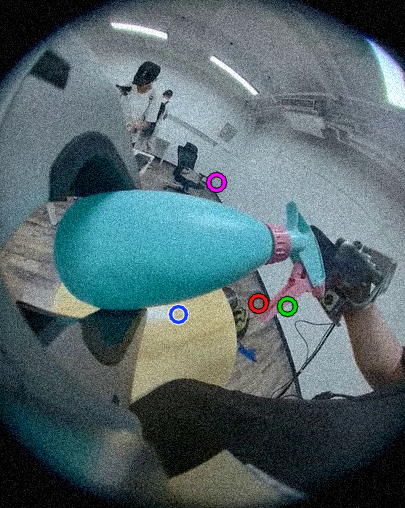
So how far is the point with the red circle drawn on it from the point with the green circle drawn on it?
2 feet
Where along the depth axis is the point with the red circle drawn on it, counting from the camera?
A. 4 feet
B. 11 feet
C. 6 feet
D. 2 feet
C. 6 feet
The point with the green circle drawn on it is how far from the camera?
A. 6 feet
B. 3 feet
A. 6 feet
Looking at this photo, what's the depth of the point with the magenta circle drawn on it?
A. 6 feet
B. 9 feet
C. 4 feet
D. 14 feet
D. 14 feet
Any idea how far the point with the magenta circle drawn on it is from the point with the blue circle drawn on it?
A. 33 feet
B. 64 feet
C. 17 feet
C. 17 feet
